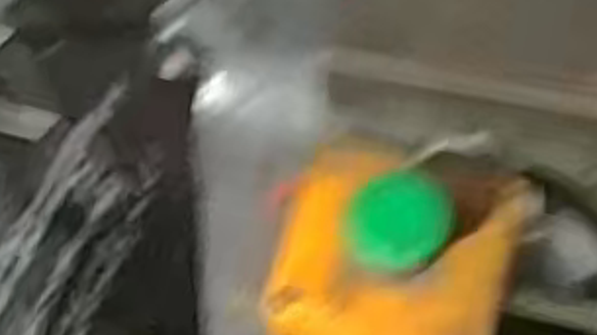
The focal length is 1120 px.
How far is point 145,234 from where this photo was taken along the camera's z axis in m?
0.919

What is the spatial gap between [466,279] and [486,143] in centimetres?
5.5

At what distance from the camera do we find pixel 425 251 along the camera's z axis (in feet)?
1.258

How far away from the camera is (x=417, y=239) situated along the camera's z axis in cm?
38.2

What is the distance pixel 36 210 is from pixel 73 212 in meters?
0.062

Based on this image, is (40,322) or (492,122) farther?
(40,322)

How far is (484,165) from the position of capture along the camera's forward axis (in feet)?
1.392

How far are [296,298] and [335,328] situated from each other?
0.056ft

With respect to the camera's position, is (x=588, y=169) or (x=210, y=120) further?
(x=210, y=120)

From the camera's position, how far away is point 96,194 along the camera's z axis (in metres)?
0.768

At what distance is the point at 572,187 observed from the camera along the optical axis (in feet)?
1.380

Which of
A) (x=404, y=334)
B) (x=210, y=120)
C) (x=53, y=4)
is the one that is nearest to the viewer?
(x=404, y=334)

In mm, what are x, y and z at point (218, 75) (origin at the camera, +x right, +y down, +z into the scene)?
(-44, -50, 613)

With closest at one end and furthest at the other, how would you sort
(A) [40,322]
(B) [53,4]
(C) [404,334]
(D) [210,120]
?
(C) [404,334] < (D) [210,120] < (A) [40,322] < (B) [53,4]

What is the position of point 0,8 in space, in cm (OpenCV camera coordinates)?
(-37.2, -19.9, 140.9)

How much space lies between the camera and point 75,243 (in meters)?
0.759

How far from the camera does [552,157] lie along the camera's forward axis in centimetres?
41.3

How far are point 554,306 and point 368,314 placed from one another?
0.190 m

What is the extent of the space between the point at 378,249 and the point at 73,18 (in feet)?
3.757

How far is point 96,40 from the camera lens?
1.482 meters

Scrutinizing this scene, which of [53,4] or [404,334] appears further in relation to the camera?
[53,4]

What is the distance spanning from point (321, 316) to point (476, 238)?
0.201ft

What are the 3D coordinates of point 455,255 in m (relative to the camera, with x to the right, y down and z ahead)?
(0.055, 0.031, 0.394)
